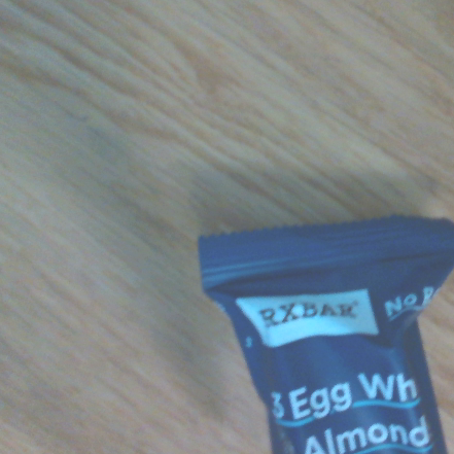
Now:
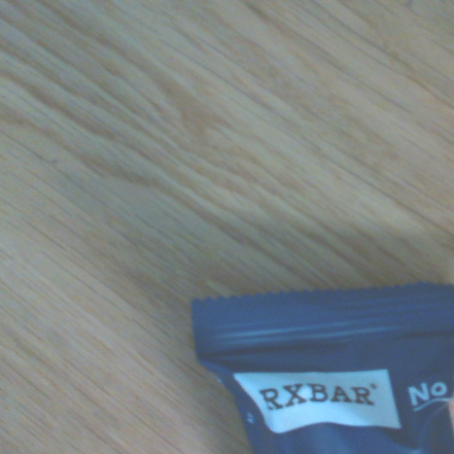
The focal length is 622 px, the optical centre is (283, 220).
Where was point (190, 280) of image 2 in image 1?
[206, 223]
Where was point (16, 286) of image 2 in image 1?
[48, 232]
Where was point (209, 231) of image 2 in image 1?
[221, 179]
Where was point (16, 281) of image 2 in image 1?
[48, 227]
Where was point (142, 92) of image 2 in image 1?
[158, 54]
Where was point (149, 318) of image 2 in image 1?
[170, 258]
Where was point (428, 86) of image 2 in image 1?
[409, 48]
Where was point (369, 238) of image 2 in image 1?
[360, 182]
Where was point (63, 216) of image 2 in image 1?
[89, 168]
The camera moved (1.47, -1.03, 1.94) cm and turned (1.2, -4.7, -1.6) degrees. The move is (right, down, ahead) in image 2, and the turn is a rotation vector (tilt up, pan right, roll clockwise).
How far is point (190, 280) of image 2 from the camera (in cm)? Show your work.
In image 1: (206, 223)
Lens distortion: small
Corrected for the turn = (206, 223) rotated by (-1.2, 4.7, 1.6) degrees = (257, 235)
Disparity in x = 257 − 190 = 67 px
Pixels from centre = 257 − 283 = -26 px
Depth = (focal length × move right − pixels from centre × move ahead) ÷ disparity = (622 × 1.47 − (-26) × 1.94) ÷ 67 = (914.34 − (-50.44)) ÷ 67 = 964.78 ÷ 67 = 14.4 cm
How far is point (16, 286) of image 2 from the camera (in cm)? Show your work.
In image 1: (48, 232)
Lens distortion: small
Corrected for the turn = (48, 232) rotated by (-1.2, 4.7, 1.6) degrees = (104, 239)
Disparity in x = 104 − 16 = 88 px
Pixels from centre = 104 − 283 = -179 px
Depth = (focal length × move right − pixels from centre × move ahead) ÷ disparity = (622 × 1.47 − (-179) × 1.94) ÷ 88 = (914.34 − (-347.26)) ÷ 88 = 1261.6 ÷ 88 = 14.3 cm
